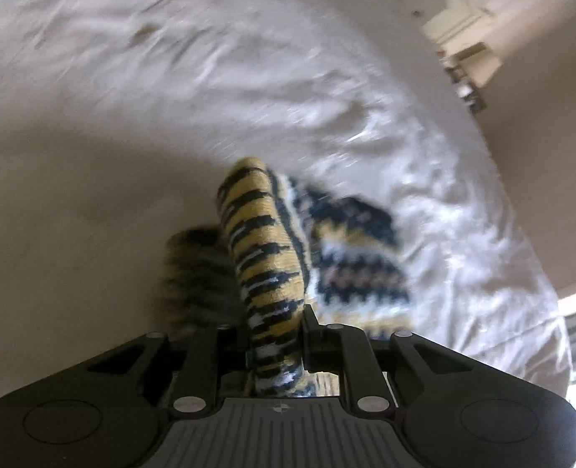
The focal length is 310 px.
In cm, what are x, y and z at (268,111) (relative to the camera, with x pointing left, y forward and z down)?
(2.0, 32.3, -13.4)

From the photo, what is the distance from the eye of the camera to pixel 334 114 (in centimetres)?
41.4

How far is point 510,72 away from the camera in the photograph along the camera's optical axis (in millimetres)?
1250

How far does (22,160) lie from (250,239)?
169mm

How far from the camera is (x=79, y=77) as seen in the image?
0.190 m

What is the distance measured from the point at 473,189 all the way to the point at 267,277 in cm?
74.8

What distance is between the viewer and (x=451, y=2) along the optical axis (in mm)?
982

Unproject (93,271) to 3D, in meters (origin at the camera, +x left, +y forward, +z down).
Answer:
(0.116, 0.160, 0.021)

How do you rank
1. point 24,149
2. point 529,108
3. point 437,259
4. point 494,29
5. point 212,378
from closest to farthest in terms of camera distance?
1. point 212,378
2. point 24,149
3. point 437,259
4. point 494,29
5. point 529,108

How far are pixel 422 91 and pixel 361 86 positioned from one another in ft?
1.324

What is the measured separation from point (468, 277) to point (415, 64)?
30.02 inches

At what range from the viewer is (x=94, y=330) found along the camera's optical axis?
0.484ft

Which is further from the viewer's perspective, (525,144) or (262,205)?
(525,144)

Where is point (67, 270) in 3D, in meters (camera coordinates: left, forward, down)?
(0.129, 0.149, 0.020)

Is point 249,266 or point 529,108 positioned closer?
point 249,266

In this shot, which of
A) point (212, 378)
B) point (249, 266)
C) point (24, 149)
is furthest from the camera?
point (24, 149)

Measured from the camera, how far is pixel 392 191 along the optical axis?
0.418 metres

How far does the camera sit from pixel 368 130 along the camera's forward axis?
459 mm

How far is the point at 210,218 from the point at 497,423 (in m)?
0.214

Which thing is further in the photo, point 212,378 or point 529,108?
point 529,108

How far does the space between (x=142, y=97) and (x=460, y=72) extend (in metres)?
1.681

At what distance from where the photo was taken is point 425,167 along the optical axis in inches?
21.02

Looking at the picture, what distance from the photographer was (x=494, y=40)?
1131mm
